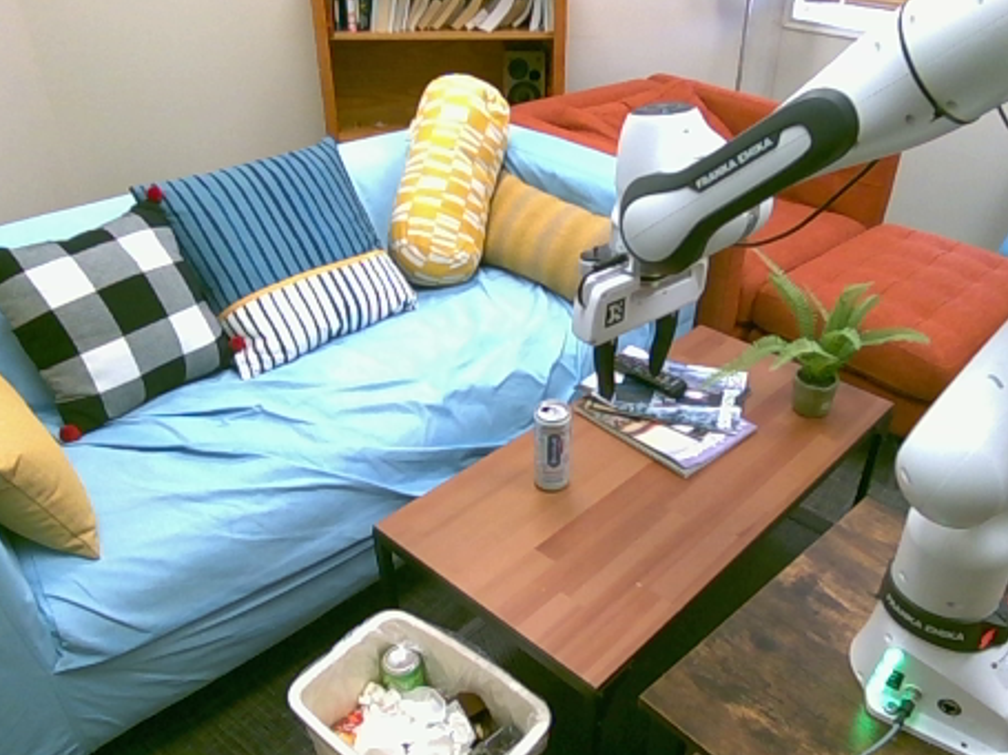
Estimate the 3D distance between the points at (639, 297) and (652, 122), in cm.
20.4
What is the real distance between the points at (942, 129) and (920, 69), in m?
0.06
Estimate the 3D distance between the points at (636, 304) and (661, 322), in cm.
8.7
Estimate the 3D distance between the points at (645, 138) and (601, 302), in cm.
18.0
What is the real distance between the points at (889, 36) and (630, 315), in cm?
41.6
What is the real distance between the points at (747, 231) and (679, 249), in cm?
11.0
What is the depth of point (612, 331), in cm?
102.1
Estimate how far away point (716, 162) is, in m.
0.78
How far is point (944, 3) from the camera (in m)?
0.66
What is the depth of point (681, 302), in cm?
108.7
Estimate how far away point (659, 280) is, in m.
1.01
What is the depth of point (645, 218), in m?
0.84
